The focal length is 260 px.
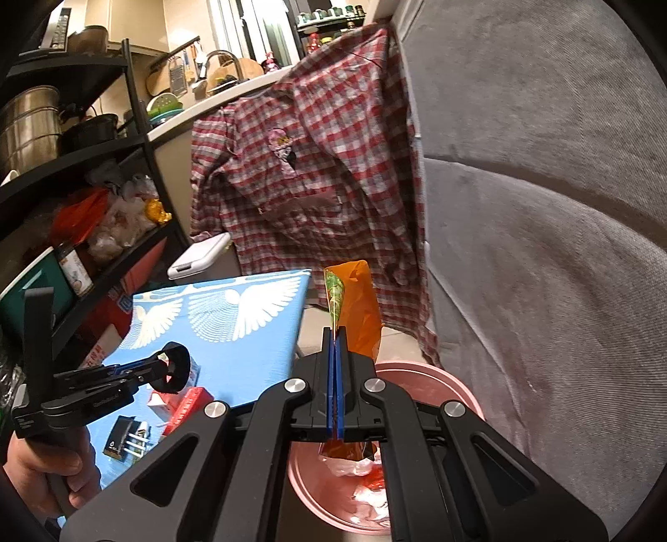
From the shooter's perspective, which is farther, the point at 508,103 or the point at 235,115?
the point at 235,115

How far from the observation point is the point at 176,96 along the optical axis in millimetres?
963

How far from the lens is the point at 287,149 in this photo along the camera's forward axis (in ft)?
2.04

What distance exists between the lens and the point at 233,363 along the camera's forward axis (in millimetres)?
357

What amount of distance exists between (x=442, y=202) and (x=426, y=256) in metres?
0.14

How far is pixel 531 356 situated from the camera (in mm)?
150

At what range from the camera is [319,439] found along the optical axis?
6.7 cm

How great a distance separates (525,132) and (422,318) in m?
0.53

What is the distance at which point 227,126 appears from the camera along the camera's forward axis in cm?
67.6

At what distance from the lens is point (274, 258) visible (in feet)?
3.02

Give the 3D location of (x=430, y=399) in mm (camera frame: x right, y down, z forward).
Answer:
(146, 189, 333)

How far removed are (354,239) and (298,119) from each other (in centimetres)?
34.7

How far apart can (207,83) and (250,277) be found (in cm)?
128.1

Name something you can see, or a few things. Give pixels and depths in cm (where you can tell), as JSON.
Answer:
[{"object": "pink bin", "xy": [437, 379], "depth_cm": 31.8}, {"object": "grey sofa", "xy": [542, 250], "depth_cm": 12.8}, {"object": "orange snack bag", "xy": [359, 308], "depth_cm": 14.0}, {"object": "black plug", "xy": [125, 437]}]

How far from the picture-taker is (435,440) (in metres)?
0.06

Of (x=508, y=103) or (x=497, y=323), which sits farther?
(x=497, y=323)

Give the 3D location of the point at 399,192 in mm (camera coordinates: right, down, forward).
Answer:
(123, -150, 447)

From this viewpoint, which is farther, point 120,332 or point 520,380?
point 120,332
